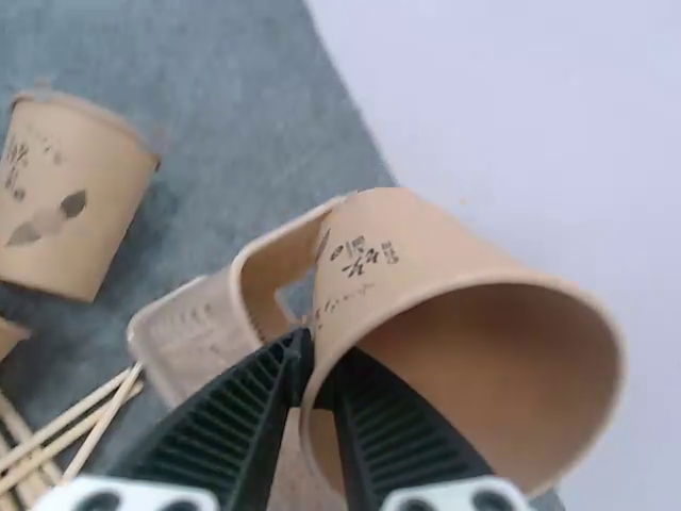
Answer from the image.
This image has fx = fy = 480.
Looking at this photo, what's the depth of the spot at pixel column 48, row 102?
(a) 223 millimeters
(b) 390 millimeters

a

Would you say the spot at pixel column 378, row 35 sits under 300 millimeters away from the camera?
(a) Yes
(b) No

b

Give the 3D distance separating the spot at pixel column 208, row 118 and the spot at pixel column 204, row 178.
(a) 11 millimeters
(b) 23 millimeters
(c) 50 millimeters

c

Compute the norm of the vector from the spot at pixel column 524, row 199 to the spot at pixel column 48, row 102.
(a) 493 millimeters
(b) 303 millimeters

b

